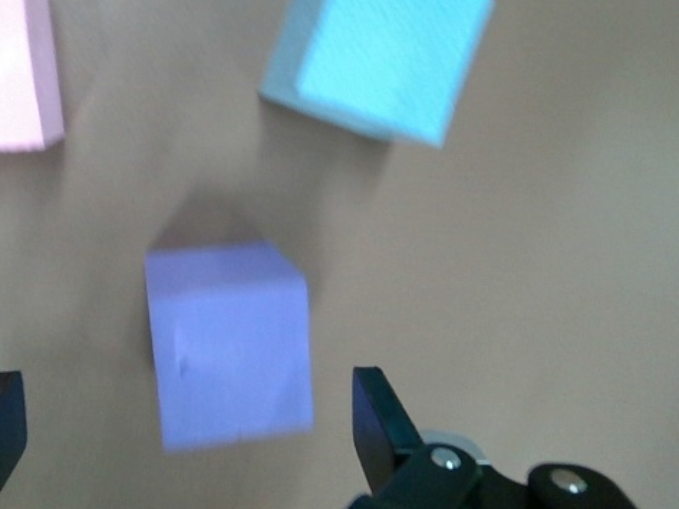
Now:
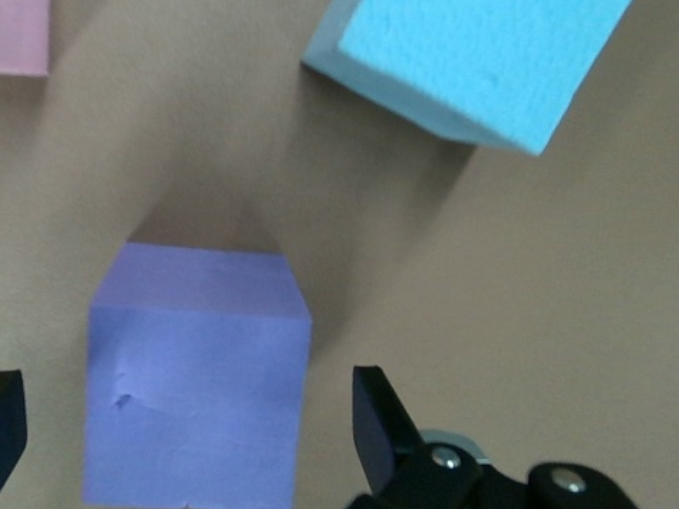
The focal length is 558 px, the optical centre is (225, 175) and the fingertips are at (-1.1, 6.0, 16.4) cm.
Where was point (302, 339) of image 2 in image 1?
[301, 298]
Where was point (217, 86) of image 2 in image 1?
[198, 122]
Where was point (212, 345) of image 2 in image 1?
[238, 315]
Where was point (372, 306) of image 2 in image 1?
[339, 267]
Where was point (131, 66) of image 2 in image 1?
[129, 117]
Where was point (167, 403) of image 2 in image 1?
[214, 362]
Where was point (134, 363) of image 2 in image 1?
[187, 338]
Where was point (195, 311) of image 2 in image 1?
[222, 293]
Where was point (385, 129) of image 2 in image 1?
[328, 138]
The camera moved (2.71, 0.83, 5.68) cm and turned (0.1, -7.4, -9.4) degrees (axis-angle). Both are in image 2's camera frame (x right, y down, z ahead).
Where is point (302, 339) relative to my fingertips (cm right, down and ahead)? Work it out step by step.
Same point in image 1: (301, 298)
Lens distortion: small
With the camera's turn undone = (301, 298) rotated by (-0.1, 7.4, 9.4) degrees = (354, 319)
Disparity in x = 354 - 302 = 52 px
Pixels from centre = 354 - 225 = 129 px
Depth = (focal length * move right - pixels from centre * move ahead) / disparity = (558 * 2.71 - 129 * 5.68) / 52 = (1512.18 - 732.72) / 52 = 779.46 / 52 = 15.0 cm
Right of the camera = (x - centre x) * depth / focal length = (302 - 225) * 15.0 / 558 = 2.1 cm
Down from the camera = (y - centre y) * depth / focal length = (339 - 175) * 15.0 / 558 = 4.4 cm
Offset = (right, down, depth) - fingertips = (2.1, 4.4, 15.0) - (-1.1, 6.0, 16.4) = (3.2, -1.6, -1.4) cm
Would closing now pinch that exact spot? maybe
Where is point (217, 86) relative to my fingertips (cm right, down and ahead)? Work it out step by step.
Same point in image 1: (198, 122)
Lens distortion: small
With the camera's turn undone = (198, 122) rotated by (-0.1, 7.4, 9.4) degrees = (279, 125)
Disparity in x = 279 - 217 = 62 px
Pixels from centre = 279 - 225 = 54 px
Depth = (focal length * move right - pixels from centre * move ahead) / disparity = (558 * 2.71 - 54 * 5.68) / 62 = (1512.18 - 306.72) / 62 = 1205.46 / 62 = 19.4 cm
Right of the camera = (x - centre x) * depth / focal length = (217 - 225) * 19.4 / 558 = -0.3 cm
Down from the camera = (y - centre y) * depth / focal length = (86 - 175) * 19.4 / 558 = -3.1 cm
Offset = (right, down, depth) - fingertips = (-0.3, -3.1, 19.4) - (-1.1, 6.0, 16.4) = (0.8, -9.1, 3.0) cm
Would closing now pinch that exact spot? no
